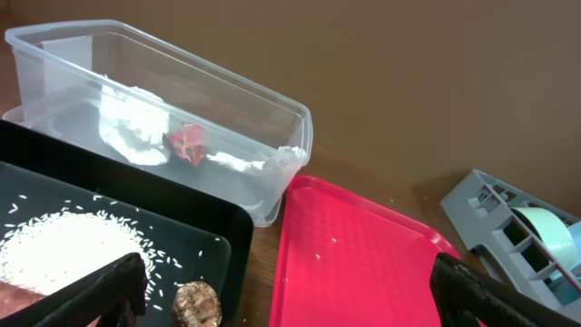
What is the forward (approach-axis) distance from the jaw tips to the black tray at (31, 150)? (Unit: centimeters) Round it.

About 18 cm.

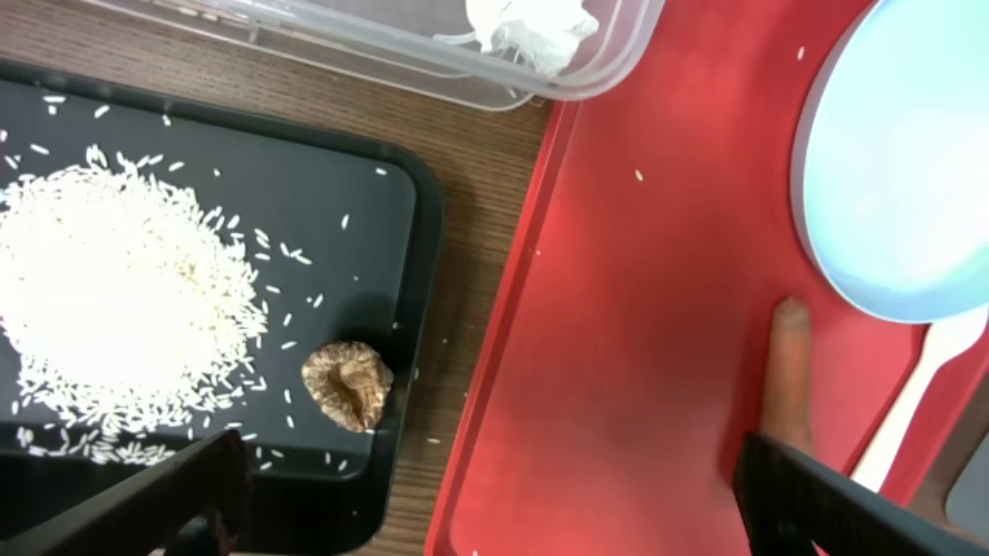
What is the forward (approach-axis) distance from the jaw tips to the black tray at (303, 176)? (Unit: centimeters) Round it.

About 14 cm.

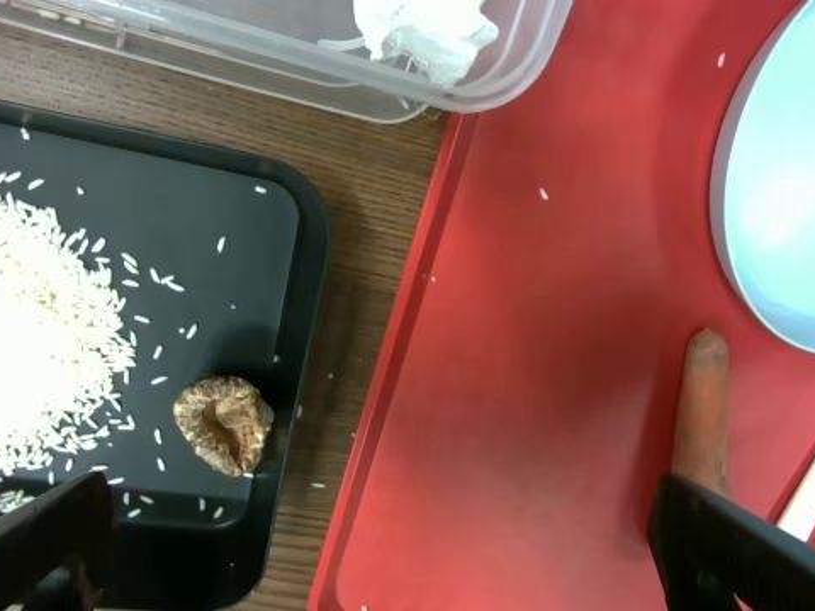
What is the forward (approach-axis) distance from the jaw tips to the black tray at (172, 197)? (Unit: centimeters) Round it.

About 14 cm.

